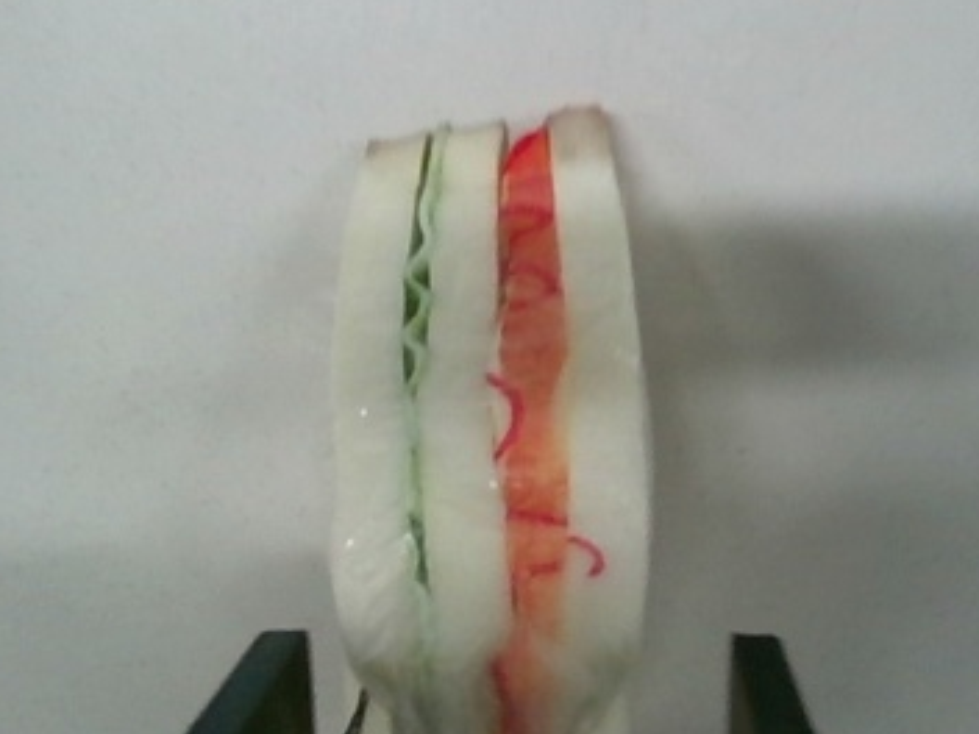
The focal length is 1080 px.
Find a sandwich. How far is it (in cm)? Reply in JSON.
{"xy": [493, 487], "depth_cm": 15.8}
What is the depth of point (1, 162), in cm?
20.6
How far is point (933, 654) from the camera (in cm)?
23.1
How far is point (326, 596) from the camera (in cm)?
22.7
